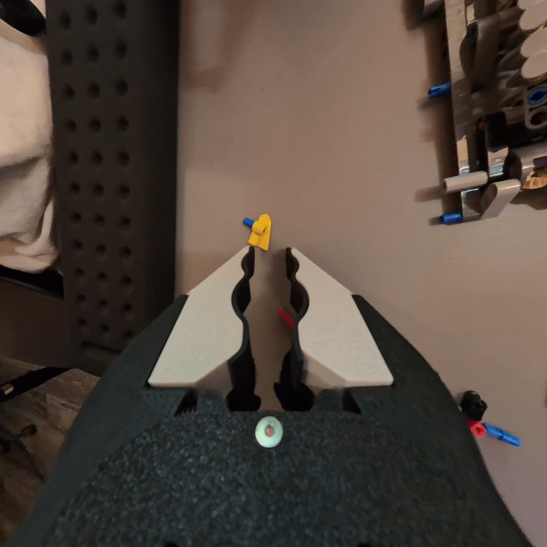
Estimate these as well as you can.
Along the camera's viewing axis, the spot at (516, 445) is 13.0cm out.
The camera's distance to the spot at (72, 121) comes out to 16.5cm.
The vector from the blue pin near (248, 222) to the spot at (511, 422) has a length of 19.8cm.
